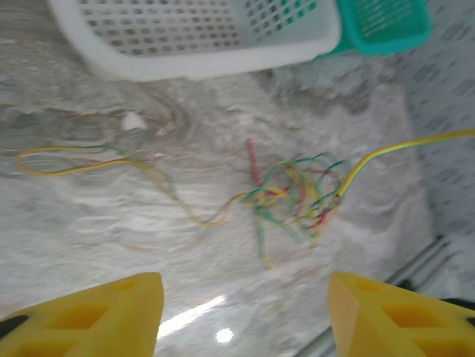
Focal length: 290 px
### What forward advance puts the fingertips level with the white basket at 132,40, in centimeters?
About 22.8 cm along the axis.

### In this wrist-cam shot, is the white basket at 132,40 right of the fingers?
no

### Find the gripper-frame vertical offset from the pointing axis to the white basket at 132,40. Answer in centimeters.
Go 7.2 cm up.

